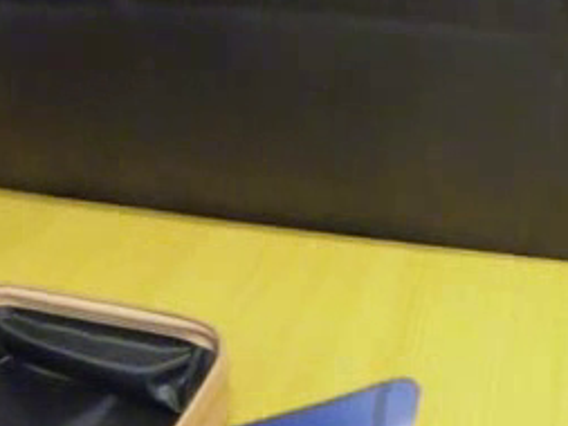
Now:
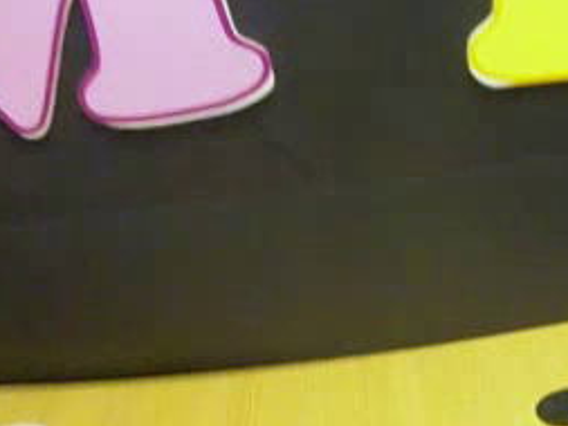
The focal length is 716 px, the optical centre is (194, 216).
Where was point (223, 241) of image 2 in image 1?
[457, 83]
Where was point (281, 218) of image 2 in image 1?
[532, 71]
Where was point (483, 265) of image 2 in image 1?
out of view
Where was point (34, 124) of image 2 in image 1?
out of view
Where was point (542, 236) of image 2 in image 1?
out of view
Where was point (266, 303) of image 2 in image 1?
[482, 173]
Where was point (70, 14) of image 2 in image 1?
out of view
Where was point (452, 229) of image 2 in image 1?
out of view
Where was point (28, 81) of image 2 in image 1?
out of view
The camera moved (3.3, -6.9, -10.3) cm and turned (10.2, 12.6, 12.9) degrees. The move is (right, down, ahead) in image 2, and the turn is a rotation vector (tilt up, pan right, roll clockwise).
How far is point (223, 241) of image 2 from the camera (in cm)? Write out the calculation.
In image 1: (457, 83)
Lens distortion: too large to triangulate
Depth ≈ 61.9 cm
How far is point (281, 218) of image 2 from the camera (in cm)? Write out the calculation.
In image 1: (532, 71)
Lens distortion: too large to triangulate
Depth ≈ 60.4 cm
